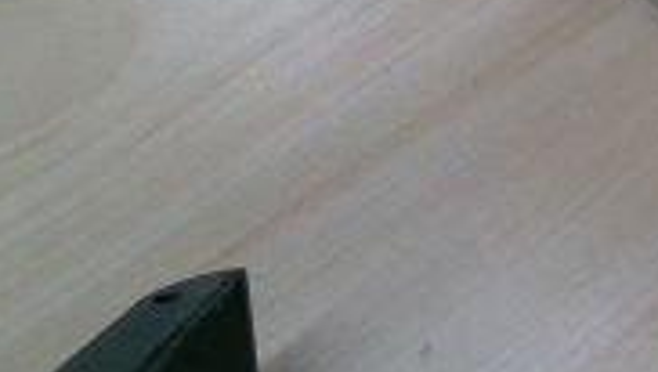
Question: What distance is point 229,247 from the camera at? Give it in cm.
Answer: 12.3cm.

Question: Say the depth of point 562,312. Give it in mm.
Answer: Maybe 106mm.

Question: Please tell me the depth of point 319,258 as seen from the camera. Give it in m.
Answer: About 0.119m.

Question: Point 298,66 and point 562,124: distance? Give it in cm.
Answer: roughly 4.6cm

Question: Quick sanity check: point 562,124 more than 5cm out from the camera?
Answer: yes

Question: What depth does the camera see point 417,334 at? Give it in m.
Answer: The camera is 0.109m from point 417,334.

